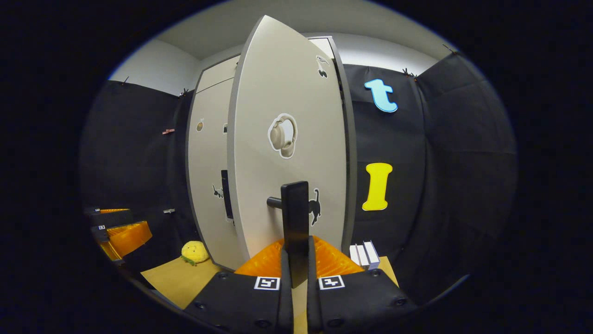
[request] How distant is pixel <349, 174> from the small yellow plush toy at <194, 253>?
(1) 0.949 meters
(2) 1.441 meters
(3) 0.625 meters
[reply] 3
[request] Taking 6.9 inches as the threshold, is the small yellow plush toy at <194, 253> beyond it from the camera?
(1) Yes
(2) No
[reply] 1
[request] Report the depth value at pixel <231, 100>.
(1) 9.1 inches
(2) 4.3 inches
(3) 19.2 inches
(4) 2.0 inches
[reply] 2
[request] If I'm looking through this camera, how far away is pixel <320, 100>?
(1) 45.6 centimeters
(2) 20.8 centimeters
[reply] 2
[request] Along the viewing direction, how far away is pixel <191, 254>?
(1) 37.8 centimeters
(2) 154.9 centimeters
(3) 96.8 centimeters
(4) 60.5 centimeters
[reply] 1
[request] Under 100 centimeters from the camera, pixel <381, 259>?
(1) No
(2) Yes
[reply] 2
